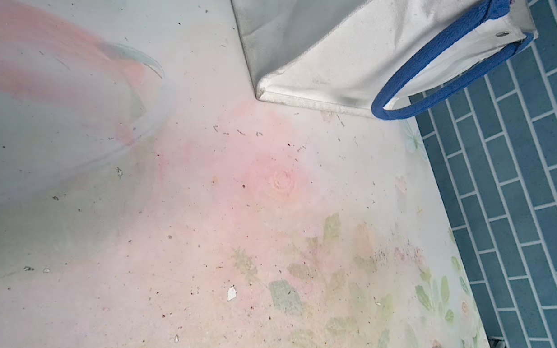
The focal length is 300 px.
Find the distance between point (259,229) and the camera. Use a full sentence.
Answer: Point (259,229) sits 12.6 in from the camera.
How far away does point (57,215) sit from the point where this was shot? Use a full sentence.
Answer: The camera is separated from point (57,215) by 8.8 in.
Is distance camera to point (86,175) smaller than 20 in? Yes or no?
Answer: Yes
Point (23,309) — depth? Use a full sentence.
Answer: Relative to the camera, point (23,309) sits at a depth of 7.6 in.
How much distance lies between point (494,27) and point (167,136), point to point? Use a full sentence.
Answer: The distance from point (494,27) to point (167,136) is 12.9 in.
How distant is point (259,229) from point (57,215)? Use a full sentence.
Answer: The actual distance between point (57,215) and point (259,229) is close to 6.7 in.
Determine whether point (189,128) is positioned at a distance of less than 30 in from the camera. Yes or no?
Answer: Yes
